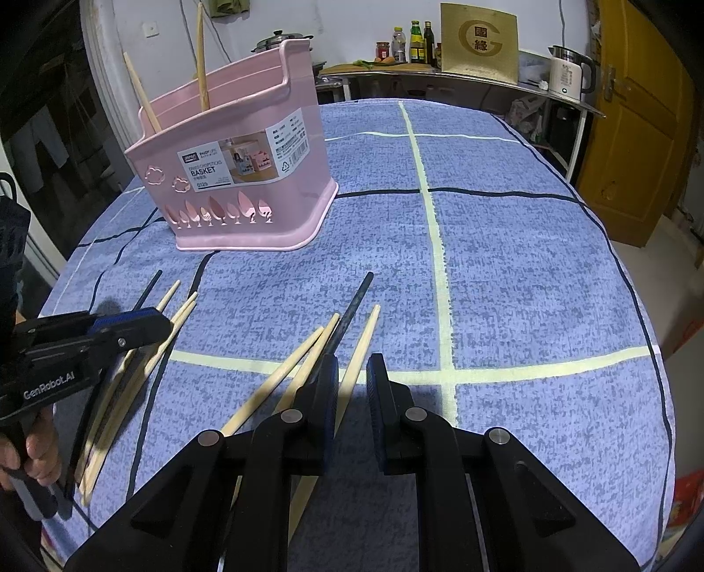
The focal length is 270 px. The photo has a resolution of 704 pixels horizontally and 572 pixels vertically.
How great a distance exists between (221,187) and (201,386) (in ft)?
0.41

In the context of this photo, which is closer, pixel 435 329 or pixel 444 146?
pixel 435 329

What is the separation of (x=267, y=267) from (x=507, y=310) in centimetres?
15.3

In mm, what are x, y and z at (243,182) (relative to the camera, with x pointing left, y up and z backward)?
(67, 71, -152)

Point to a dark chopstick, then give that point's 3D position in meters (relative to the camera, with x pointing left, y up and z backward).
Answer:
(352, 308), at (-0.001, -0.007, -0.148)

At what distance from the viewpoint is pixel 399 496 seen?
0.09m

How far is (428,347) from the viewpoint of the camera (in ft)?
0.42

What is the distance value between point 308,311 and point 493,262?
0.386ft

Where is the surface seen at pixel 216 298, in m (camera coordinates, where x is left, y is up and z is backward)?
(0.091, -0.002, -0.169)

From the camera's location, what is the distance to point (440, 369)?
0.12 meters

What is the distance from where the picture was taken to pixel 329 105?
0.40 meters

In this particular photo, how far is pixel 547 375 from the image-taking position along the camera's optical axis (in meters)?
0.11

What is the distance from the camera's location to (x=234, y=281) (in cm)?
17.5

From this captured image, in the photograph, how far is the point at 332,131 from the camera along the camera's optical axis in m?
0.33

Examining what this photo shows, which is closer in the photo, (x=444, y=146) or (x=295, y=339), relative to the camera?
(x=295, y=339)

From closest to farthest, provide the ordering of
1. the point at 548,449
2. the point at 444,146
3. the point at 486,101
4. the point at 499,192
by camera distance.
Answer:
the point at 548,449, the point at 499,192, the point at 444,146, the point at 486,101

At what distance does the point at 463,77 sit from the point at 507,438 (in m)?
1.11

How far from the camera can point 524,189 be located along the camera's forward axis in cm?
19.8
